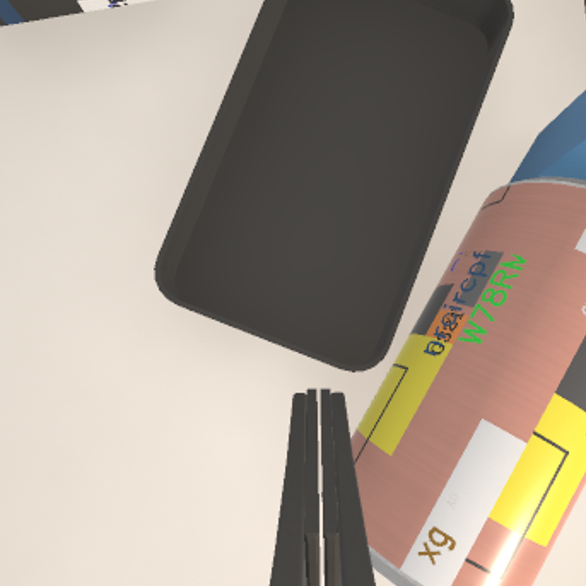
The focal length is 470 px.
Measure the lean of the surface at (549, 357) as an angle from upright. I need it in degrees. about 81 deg
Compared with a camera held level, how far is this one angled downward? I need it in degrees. about 82 deg
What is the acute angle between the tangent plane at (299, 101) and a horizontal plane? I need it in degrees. about 0 deg
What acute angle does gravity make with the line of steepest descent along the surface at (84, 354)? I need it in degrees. about 90 deg
